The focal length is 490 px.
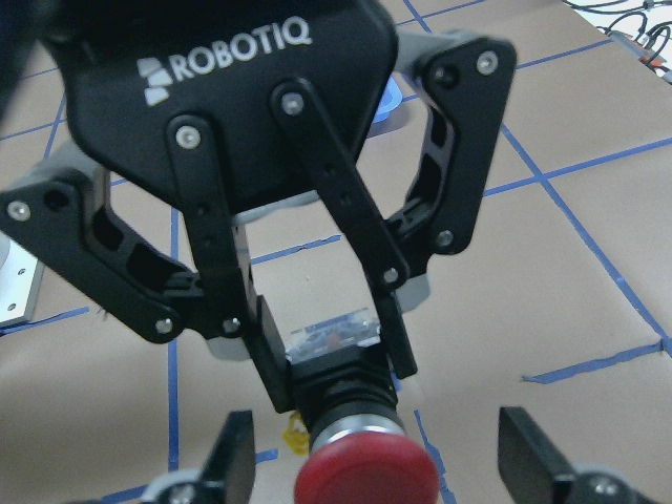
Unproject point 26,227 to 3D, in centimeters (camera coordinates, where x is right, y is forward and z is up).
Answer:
(-8.1, 12.6, 0.6)

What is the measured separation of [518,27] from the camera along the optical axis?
0.835m

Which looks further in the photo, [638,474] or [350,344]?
[638,474]

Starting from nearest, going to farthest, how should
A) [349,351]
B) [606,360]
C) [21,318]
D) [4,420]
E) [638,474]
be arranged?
[349,351], [638,474], [606,360], [4,420], [21,318]

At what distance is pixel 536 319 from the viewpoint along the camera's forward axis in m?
0.490

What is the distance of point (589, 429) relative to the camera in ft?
1.366

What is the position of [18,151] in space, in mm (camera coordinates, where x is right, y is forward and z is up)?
(-583, 887, 183)

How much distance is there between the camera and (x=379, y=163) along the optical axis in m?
0.681

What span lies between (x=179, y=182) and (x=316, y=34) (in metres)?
0.049

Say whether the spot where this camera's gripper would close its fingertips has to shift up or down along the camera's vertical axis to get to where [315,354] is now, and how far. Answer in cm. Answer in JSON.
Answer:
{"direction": "up", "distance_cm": 2.1}

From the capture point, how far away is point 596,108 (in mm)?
669

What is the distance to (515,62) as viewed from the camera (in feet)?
0.406

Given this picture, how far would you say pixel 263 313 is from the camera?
0.535 ft

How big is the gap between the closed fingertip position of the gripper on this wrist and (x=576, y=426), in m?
0.338

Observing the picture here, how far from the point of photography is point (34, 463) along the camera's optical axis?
49.2cm

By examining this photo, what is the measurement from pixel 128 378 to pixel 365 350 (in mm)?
450

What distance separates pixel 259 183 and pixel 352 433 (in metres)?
0.071

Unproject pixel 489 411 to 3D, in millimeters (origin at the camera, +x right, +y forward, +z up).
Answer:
(137, 442, -144)

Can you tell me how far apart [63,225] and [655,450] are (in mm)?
460

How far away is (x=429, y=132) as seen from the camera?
150 millimetres

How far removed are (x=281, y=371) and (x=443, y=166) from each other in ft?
0.280

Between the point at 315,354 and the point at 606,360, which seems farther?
the point at 606,360

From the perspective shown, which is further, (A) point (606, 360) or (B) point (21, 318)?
(B) point (21, 318)

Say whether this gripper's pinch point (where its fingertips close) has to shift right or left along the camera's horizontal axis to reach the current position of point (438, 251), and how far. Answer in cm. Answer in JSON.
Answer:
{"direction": "right", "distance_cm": 1.9}

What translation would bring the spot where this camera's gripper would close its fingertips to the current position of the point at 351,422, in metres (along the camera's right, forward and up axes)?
(-0.008, -0.023, 0.010)

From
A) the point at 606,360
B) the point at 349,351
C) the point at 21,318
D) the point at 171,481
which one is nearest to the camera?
the point at 171,481

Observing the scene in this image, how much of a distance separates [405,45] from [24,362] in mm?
623
